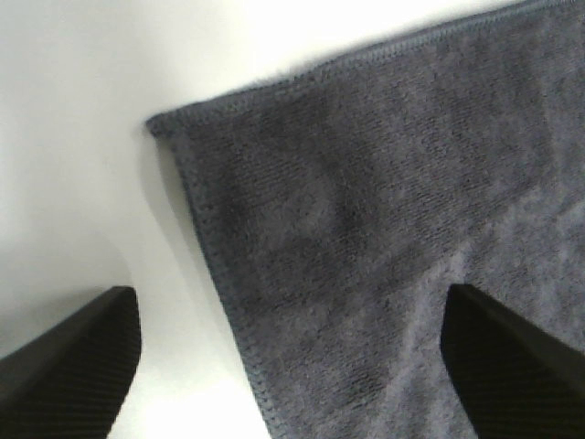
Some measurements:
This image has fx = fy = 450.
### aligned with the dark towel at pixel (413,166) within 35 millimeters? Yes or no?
No.

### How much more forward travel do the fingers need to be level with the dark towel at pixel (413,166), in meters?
0.053 meters.

